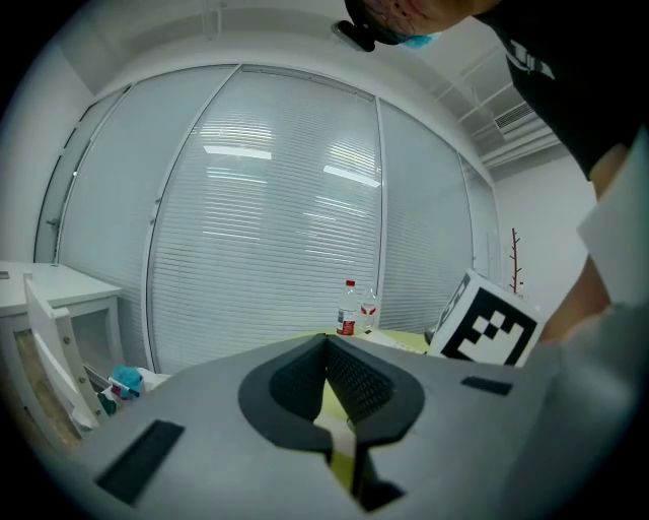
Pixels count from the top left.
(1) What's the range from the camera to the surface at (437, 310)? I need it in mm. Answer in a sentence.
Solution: The distance from the camera to the surface at (437, 310) is 911 mm.
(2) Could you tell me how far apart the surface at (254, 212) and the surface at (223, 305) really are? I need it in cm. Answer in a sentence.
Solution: The Euclidean distance from the surface at (254, 212) to the surface at (223, 305) measures 42 cm.
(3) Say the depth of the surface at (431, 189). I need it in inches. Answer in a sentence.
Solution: From where the picture was taken, the surface at (431, 189) is about 37 in away.
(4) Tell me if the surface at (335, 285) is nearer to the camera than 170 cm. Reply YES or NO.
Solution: YES
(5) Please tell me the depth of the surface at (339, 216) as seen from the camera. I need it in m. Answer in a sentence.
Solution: The surface at (339, 216) appears at a camera distance of 0.72 m.
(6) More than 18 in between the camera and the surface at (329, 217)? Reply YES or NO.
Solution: YES
